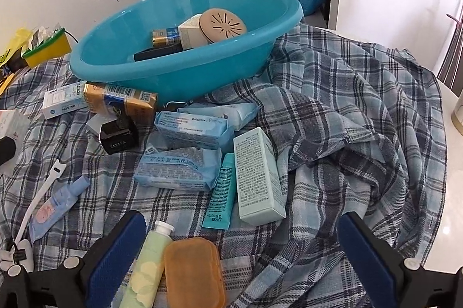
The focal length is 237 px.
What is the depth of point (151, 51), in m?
0.34
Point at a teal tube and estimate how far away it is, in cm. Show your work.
Position in the image: (222, 193)
Endpoints: (214, 229), (234, 160)
Size in the image = sqrt((234 - 214)**2 + (229 - 160)**2) = 72 px
Physical size ~ 6.4 cm
Distance = focal length * physical size / size in the image = 237 * 6.4 / 72 = 21.1 cm
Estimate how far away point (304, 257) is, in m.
0.17
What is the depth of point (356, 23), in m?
1.27
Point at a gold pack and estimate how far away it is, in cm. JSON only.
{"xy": [121, 104], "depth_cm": 23.4}
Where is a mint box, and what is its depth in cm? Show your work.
Position in the image: (257, 179)
Endpoints: (235, 178), (278, 175)
Size in the image = sqrt((278 - 235)**2 + (178 - 175)**2) = 43 px
Physical size ~ 3.5 cm
Distance = focal length * physical size / size in the image = 237 * 3.5 / 43 = 19.3 cm
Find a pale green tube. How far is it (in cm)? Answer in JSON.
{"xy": [142, 285], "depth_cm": 14.8}
